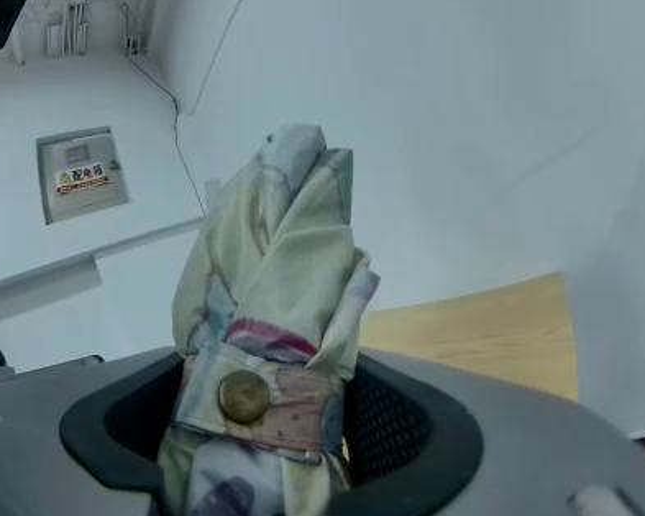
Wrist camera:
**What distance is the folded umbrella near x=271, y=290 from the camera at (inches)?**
2.9 in

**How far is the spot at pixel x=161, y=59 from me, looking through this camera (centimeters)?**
119.6 cm

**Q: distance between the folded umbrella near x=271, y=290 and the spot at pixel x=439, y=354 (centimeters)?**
52.7 cm

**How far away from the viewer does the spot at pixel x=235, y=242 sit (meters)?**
0.080 m

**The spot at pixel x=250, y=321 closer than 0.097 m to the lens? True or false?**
True

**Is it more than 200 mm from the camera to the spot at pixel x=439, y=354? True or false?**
True

